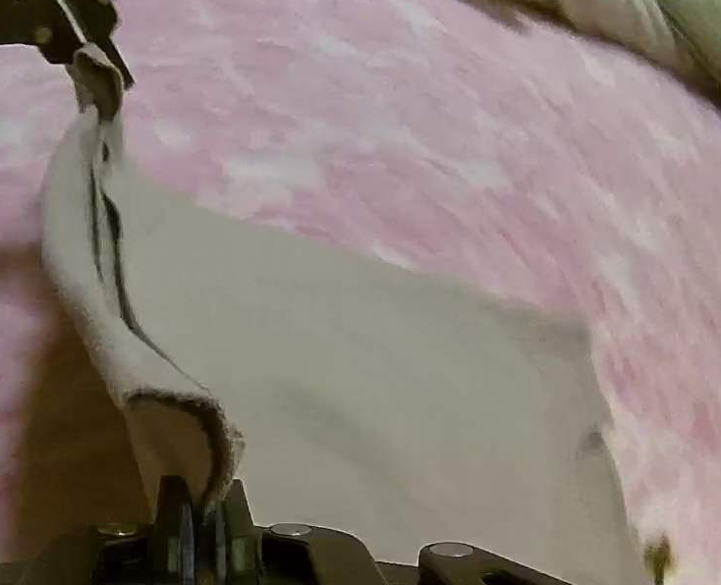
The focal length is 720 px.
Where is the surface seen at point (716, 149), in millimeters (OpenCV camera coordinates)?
(476, -185, 880)

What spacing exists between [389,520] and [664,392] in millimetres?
258

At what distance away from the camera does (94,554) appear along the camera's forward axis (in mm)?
87

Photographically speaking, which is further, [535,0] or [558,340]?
[535,0]

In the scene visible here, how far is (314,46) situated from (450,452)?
371 mm

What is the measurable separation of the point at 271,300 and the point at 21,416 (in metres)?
0.138

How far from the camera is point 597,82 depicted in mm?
817

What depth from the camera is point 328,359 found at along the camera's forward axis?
1.153 ft

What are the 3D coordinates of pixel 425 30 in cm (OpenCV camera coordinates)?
(7.2, -25.4, 69.6)

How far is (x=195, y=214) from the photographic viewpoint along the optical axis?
379 mm

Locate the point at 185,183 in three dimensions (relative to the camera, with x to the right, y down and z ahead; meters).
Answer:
(-0.096, -0.061, 0.401)

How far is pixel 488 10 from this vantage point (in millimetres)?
812

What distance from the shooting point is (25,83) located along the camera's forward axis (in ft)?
1.329

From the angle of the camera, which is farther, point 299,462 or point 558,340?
point 558,340

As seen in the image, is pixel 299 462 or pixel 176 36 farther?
pixel 176 36

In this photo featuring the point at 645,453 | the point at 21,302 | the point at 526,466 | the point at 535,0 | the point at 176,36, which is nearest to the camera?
the point at 21,302

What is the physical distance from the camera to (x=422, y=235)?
462mm

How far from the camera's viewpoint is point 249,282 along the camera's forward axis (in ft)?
1.187

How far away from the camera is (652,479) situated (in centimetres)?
40.8

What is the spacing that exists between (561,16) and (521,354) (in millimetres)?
645

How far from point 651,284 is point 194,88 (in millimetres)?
374

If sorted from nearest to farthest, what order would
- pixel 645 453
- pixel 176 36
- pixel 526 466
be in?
pixel 526 466 → pixel 645 453 → pixel 176 36

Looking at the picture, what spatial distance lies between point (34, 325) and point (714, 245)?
2.049 ft
